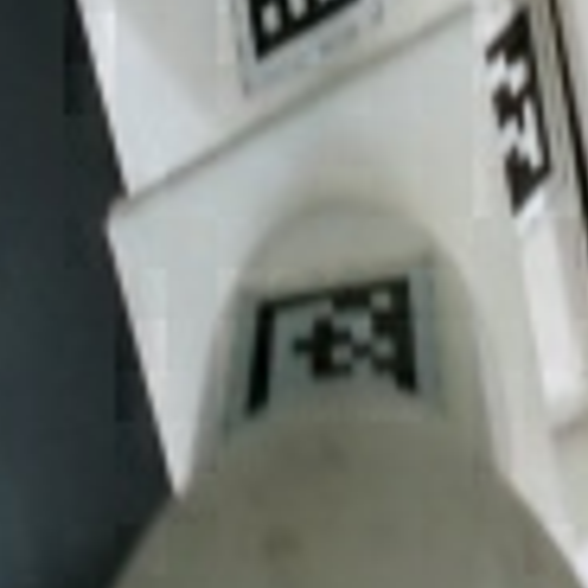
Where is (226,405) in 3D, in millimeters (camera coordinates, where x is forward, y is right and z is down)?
(106, -7, 7)

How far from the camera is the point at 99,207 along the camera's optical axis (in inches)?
8.34

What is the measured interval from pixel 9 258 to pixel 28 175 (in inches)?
0.46

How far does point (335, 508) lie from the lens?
3.42 inches

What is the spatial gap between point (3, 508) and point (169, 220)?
10.2cm

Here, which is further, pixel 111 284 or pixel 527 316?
pixel 111 284

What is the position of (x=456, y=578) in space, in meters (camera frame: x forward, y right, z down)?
(0.082, 0.013, 0.013)

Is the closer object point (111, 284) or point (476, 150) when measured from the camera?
point (476, 150)

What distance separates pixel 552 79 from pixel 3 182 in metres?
0.112

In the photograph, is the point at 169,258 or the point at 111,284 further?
the point at 111,284

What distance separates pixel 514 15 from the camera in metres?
0.182

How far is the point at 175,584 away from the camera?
3.44 inches

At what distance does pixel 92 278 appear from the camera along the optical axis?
0.707ft

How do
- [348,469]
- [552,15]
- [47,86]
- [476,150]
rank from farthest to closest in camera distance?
[47,86], [552,15], [476,150], [348,469]

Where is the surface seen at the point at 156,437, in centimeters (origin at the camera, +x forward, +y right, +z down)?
(22.3, -3.0, 1.8)

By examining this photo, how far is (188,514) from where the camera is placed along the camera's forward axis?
86 millimetres

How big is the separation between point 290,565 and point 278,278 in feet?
0.184

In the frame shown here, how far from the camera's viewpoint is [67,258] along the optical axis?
0.215 m

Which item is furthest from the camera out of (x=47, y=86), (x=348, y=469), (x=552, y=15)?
(x=47, y=86)

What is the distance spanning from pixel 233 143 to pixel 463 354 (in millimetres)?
39

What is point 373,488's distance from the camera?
0.288ft

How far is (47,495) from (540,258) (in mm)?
111

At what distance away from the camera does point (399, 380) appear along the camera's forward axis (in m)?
0.112
